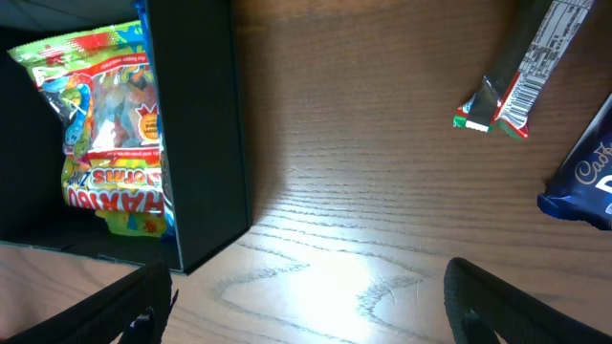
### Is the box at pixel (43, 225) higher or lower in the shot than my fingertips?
Higher.

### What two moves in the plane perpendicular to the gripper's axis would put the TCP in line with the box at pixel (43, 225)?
24.0 centimeters to the left, 9.2 centimeters down.

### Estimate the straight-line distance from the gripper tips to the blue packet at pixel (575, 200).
16.2 centimeters.

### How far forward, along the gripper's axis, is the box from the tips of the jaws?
16.3 centimeters.

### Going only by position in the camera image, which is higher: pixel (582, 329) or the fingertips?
The fingertips.

